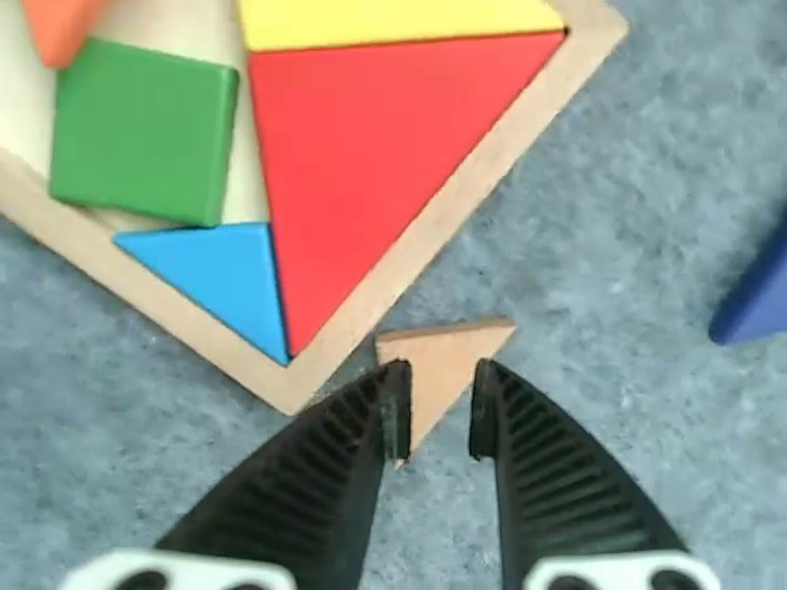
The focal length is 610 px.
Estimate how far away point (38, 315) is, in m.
0.149
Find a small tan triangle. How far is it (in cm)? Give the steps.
Pixel: (443, 346)
Edge pixels: (395, 331), (464, 388)
Apparent span = √((464 − 395)² + (388 − 331)²) = 89 px
Real span ≈ 2.2 cm
Depth = focal length × real span ÷ apparent span = 610 × 2.2 ÷ 89 = 15.1 cm
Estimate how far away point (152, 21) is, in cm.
13.5
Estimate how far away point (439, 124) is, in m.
0.136
